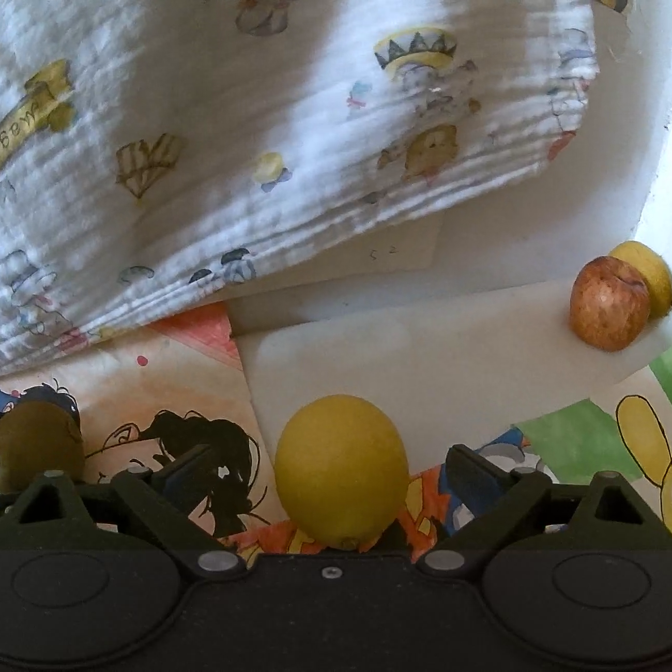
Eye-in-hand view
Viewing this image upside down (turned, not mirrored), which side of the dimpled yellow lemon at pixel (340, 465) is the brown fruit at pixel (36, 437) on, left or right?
right
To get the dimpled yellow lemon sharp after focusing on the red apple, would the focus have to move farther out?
no
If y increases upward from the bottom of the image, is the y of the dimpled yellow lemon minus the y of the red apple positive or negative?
negative
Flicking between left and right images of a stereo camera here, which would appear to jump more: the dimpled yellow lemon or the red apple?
the dimpled yellow lemon
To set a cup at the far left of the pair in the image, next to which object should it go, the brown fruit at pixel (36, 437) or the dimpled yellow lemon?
the brown fruit
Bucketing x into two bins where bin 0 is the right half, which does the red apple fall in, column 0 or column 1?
column 0
